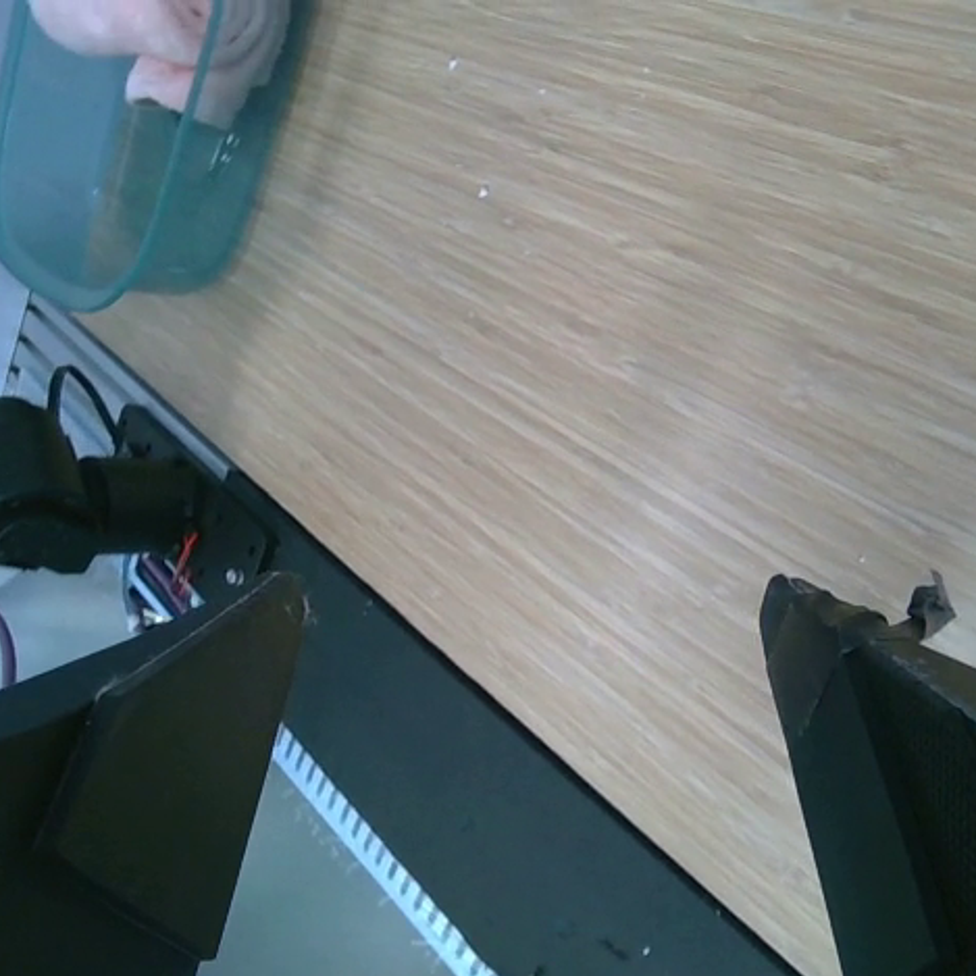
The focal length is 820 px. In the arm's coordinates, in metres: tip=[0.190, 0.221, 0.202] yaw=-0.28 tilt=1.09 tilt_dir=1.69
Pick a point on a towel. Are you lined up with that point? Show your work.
Towel: at (161, 32)
Going straight down, the gripper lands at: (837, 583)
Gap right in the image ≈ -0.325 m
Gap up in the image ≈ 0.295 m
Image right, in the arm's axes = (cos(yaw), sin(yaw)) = (cos(-0.28), sin(-0.28)) = (0.961, -0.276)
Image up, in the arm's axes = (-sin(yaw), cos(yaw)) = (0.276, 0.961)
Move = gap right · image right + gap up · image up = -0.325 · (0.961, -0.276) + 0.295 · (0.276, 0.961) = (-0.231, 0.373) m
Goal = tip + move = (0.190, 0.221) + (-0.231, 0.373) = (-0.041, 0.594) m
Length of the move = √((-0.231)² + 0.373²) = 0.439 m
Lined up (within 0.02 m)? 0.439 ≥ 0.02, so no
